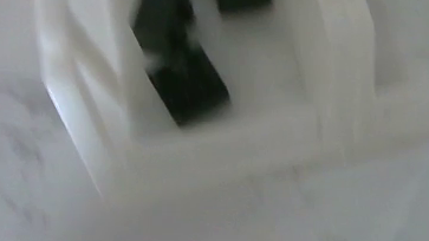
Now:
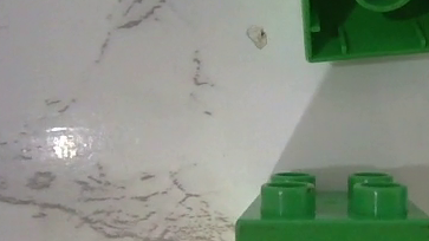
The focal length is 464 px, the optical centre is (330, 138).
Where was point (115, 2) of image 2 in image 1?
out of view
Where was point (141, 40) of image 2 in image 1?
out of view
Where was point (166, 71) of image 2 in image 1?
out of view
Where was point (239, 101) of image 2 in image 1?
out of view
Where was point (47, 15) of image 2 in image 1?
out of view
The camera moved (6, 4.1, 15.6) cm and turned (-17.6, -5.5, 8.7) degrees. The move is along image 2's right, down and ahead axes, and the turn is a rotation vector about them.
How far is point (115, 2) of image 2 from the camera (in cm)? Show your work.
Match in image 1: out of view, so can't triangulate
Depth: about 10.0 cm
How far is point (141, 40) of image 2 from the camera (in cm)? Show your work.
Match in image 1: out of view, so can't triangulate
Depth: about 10.1 cm
